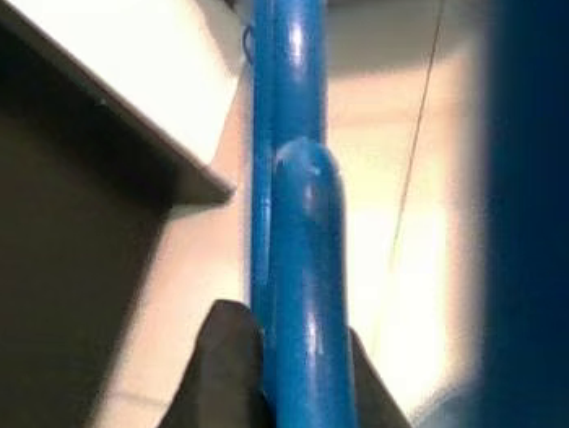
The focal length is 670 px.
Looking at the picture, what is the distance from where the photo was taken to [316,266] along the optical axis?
77 millimetres

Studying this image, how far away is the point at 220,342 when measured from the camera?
0.08 metres

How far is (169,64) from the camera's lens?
3.367ft

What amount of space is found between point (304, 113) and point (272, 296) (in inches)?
1.11

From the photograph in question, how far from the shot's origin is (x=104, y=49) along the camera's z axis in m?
0.93

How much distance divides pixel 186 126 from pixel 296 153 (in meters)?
0.99

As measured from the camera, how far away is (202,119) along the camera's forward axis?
1.08 metres

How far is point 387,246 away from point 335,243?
846 millimetres

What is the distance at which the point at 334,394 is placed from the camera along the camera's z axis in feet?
0.23

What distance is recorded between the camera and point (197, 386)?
7.5cm

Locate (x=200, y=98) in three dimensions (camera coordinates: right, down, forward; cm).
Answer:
(-13.8, -19.0, 107.9)

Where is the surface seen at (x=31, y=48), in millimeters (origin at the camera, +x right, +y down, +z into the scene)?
(-347, -228, 876)

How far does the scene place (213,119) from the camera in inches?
43.48

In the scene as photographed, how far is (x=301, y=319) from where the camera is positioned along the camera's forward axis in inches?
2.89

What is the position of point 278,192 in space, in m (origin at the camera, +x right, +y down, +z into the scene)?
(-0.001, -0.003, 0.084)
